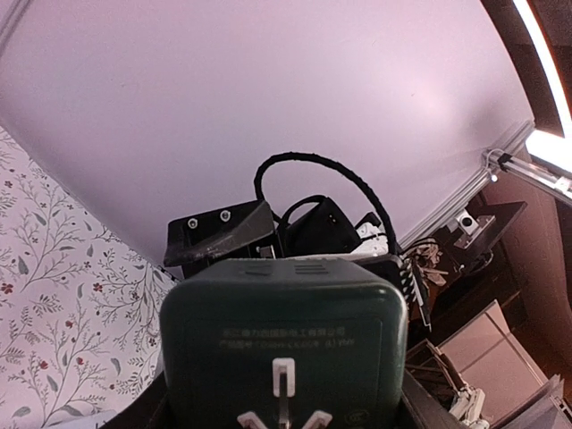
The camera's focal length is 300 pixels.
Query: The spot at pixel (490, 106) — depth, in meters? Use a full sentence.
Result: In this image, the depth of the spot at pixel (490, 106) is roughly 0.587 m.
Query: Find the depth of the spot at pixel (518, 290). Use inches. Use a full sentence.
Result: The range from the camera to the spot at pixel (518, 290) is 121.3 in.
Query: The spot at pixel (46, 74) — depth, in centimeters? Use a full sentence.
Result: The depth of the spot at pixel (46, 74) is 46.1 cm.
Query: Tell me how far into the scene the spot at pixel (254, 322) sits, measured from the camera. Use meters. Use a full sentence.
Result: The spot at pixel (254, 322) sits 0.058 m from the camera.
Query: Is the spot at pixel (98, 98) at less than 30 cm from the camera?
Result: no
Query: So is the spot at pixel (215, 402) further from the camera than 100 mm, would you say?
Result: no
